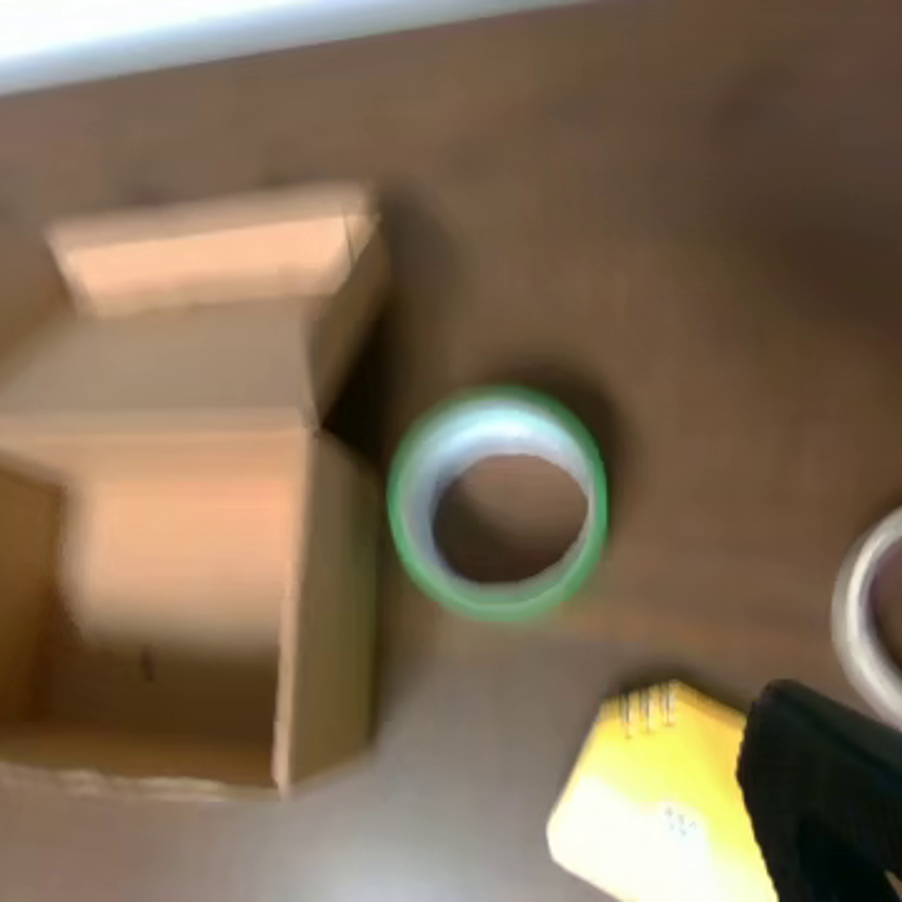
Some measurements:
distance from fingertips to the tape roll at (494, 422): 27.2 centimetres.
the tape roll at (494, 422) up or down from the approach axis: Down.
